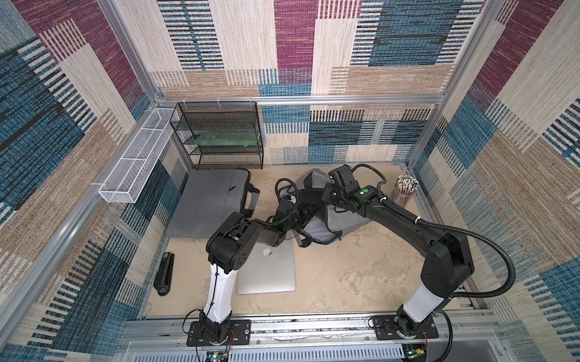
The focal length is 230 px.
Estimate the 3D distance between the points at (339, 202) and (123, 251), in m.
0.737
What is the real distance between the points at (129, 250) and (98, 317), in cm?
20.5
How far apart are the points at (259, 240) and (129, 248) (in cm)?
52.7
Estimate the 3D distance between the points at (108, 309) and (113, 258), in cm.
15.2
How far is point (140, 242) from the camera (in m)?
0.858
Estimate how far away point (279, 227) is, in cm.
82.8
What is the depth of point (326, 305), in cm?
80.1
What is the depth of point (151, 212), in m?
0.925
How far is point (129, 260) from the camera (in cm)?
80.0
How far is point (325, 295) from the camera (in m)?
0.825
